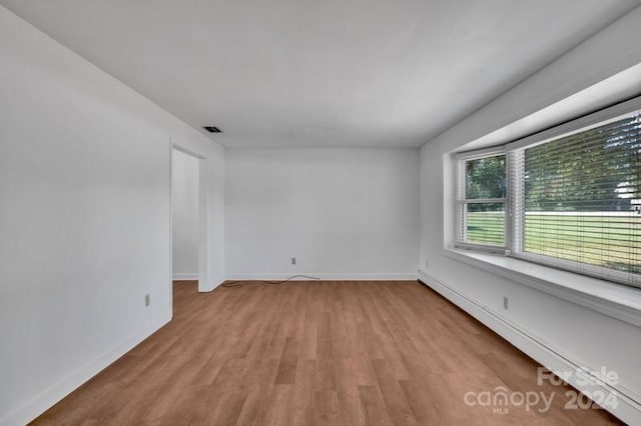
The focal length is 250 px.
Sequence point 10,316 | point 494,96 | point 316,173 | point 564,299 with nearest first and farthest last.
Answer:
1. point 10,316
2. point 564,299
3. point 494,96
4. point 316,173

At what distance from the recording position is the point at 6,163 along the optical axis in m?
1.46

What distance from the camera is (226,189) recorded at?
4.75 metres

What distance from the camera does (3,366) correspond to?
4.68ft

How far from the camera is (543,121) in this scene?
230 centimetres

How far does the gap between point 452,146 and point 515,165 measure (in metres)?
0.80

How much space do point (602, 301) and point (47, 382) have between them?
12.0 feet

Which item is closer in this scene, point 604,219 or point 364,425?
point 364,425

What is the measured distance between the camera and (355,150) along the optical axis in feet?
15.5

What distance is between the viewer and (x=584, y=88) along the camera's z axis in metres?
1.67

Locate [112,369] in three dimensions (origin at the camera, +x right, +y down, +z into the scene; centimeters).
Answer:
(-172, 129, 209)

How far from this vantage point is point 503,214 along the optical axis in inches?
123

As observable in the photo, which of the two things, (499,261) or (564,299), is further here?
(499,261)

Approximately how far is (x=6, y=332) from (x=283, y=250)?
3.47 m

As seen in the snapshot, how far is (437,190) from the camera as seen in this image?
4.08 metres

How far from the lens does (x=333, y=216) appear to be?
4734mm

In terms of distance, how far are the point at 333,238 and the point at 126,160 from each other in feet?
10.7

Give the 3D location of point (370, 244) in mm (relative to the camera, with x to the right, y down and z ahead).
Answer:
(927, 590, 4734)

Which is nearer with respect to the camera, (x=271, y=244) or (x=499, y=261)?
(x=499, y=261)

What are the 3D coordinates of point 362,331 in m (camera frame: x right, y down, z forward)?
(0.45, 1.28, 2.73)

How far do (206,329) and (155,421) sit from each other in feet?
4.10

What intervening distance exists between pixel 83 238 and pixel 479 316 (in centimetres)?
392

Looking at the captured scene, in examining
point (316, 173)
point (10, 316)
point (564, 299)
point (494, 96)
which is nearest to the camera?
point (10, 316)
